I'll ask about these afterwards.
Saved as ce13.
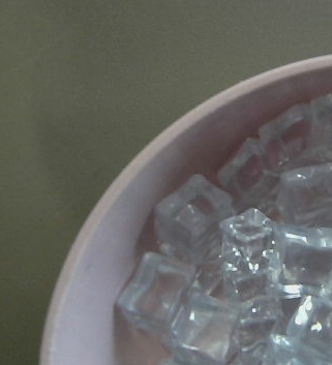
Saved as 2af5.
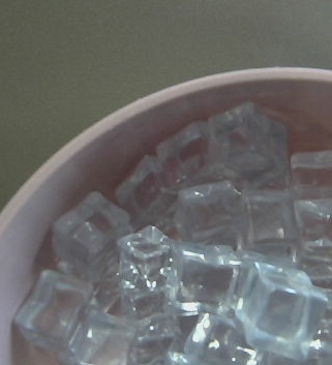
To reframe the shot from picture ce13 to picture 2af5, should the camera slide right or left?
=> Right
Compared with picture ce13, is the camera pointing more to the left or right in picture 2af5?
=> Right
